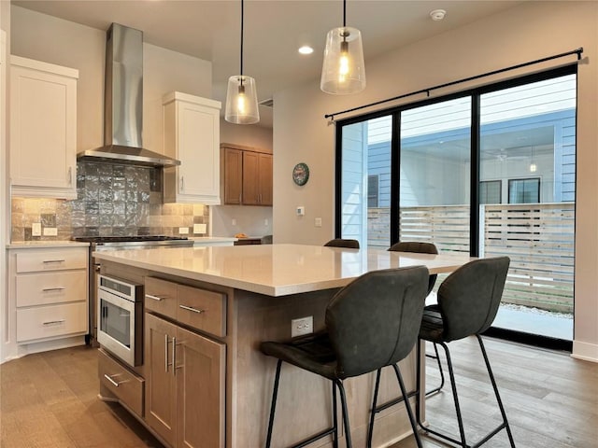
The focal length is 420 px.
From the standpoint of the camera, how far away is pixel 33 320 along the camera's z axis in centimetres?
334

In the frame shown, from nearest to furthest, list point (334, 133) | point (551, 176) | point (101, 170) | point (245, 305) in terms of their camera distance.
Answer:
point (245, 305) < point (551, 176) < point (101, 170) < point (334, 133)

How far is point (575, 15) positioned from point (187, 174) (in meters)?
3.80

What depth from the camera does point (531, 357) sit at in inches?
127

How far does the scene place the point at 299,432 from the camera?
1645 mm

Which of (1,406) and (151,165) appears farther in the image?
(151,165)

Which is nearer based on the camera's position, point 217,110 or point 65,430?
point 65,430

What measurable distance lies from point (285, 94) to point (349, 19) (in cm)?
221

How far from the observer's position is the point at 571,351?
335 cm

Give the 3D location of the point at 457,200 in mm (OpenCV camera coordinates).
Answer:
(1604, -241, 4215)

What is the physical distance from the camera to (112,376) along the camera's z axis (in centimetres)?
229

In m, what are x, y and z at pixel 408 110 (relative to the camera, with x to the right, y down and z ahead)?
(1.23, -1.27, 4.65)

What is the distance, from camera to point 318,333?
1.72 metres

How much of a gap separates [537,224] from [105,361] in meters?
3.52

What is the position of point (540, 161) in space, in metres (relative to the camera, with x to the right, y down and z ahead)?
(2.11, -0.55, 3.63)

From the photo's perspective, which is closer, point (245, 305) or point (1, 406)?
point (245, 305)

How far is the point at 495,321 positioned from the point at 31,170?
14.1ft

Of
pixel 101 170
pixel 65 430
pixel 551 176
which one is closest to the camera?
pixel 65 430

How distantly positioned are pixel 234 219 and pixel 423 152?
155 inches

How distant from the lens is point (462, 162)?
418cm

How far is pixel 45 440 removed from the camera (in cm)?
200

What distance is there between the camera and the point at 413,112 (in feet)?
15.1

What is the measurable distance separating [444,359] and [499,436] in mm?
1080
